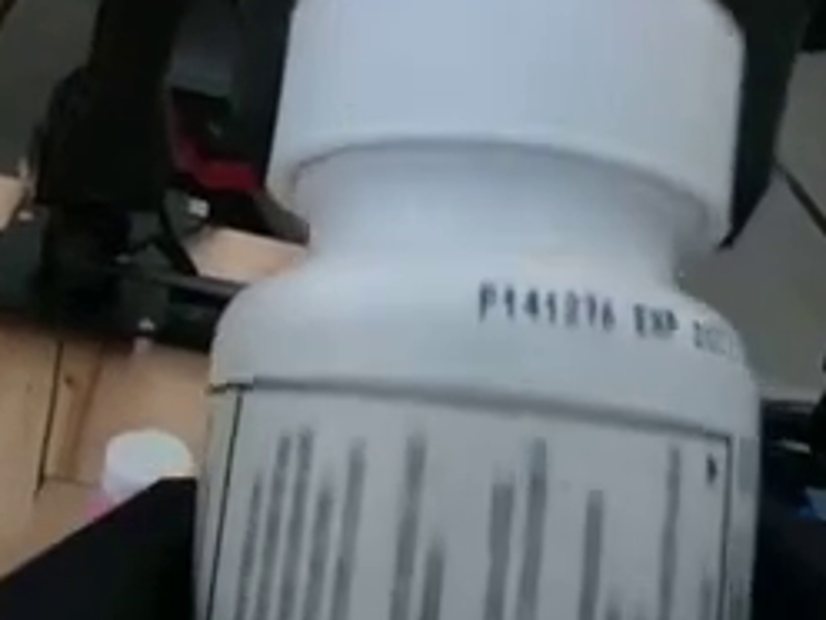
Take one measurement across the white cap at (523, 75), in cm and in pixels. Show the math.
Physical size: about 4.2 cm
Opposite edges: (289, 57), (737, 93)
Apparent size = sqrt((737 - 289)^2 + (93 - 57)^2) = 449 px
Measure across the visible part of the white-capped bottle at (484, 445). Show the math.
Physical size: about 4.4 cm
Opposite edges: (215, 428), (754, 463)
Apparent size = sqrt((754 - 215)^2 + (463 - 428)^2) = 540 px
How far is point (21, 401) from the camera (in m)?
0.679
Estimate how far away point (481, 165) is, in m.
0.088
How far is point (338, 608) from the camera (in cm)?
8.0
